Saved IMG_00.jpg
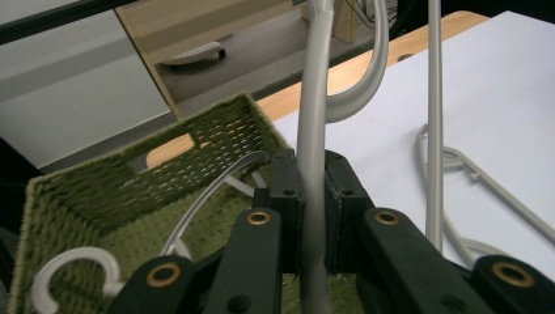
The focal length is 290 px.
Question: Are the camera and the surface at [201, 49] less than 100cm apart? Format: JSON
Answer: {"result": false}

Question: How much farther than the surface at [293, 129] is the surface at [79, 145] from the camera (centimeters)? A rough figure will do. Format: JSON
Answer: {"result_cm": 88}

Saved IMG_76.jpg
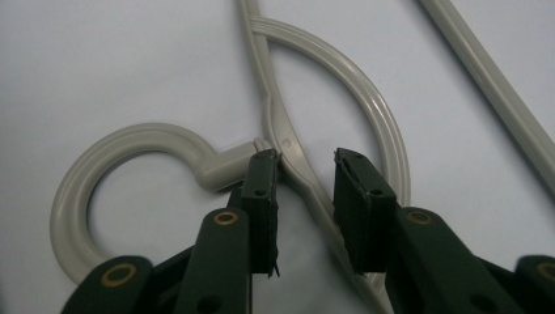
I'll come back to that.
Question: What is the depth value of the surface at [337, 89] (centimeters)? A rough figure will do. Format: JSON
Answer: {"result_cm": 13}

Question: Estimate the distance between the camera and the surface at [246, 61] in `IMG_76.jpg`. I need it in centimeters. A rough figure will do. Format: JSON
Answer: {"result_cm": 13}

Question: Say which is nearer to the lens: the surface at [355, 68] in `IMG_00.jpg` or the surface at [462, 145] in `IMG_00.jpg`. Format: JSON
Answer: {"result": "surface at [462, 145] in `IMG_00.jpg`"}

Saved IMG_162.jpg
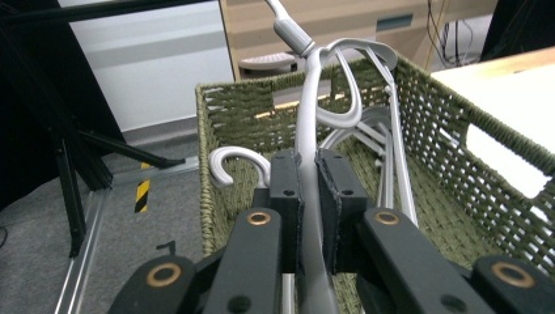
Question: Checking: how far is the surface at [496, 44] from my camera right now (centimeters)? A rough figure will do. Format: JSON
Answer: {"result_cm": 142}

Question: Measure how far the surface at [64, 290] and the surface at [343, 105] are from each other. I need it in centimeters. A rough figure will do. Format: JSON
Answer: {"result_cm": 112}

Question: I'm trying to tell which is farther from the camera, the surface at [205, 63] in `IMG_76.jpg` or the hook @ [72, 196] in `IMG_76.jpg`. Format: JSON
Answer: {"result": "surface at [205, 63] in `IMG_76.jpg`"}

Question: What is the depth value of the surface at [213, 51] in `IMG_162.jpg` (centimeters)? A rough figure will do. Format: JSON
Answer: {"result_cm": 134}

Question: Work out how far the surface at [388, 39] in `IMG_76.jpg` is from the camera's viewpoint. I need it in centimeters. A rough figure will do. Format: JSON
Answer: {"result_cm": 14}

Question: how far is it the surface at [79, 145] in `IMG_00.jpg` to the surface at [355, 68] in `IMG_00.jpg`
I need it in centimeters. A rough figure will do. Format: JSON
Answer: {"result_cm": 135}

